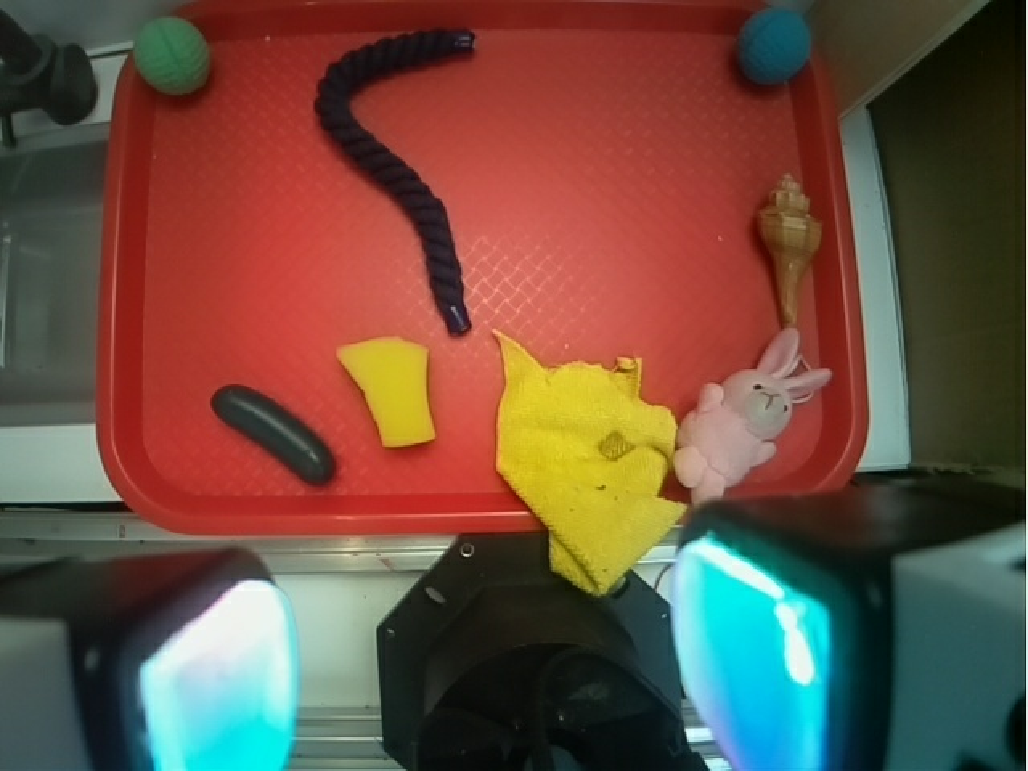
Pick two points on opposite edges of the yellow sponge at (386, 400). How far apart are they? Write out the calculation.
Physical span ≈ 5.3 cm
Edge pixels: (381, 337), (390, 446)
Apparent span = √((390 - 381)² + (446 - 337)²) = 109 px
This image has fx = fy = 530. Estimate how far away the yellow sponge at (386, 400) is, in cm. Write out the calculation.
Depth = focal length · physical span / apparent span = 530 · 5.3 / 109 = 25.8 cm
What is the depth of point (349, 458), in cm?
27.3
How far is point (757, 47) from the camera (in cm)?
26.9
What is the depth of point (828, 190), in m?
0.278
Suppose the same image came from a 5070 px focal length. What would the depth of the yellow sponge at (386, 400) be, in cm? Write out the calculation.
Depth = focal length · physical span / apparent span = 5070 · 5.3 / 109 = 246.5 cm
